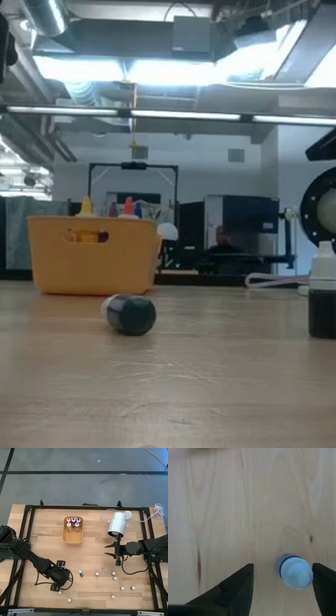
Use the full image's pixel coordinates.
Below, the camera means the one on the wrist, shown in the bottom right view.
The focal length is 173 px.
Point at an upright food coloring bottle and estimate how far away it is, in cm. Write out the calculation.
Pixel: (294, 571)
Edges: (294, 555), (294, 588)
Span in pixels = 588 - 555 = 33 px
Real span ≈ 2.0 cm
Distance from the camera = focal length · real span / span in pixels = 173 · 2.0 / 33 = 10.5 cm
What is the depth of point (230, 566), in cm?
13.6
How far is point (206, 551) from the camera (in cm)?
13.6
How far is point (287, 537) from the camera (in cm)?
13.7
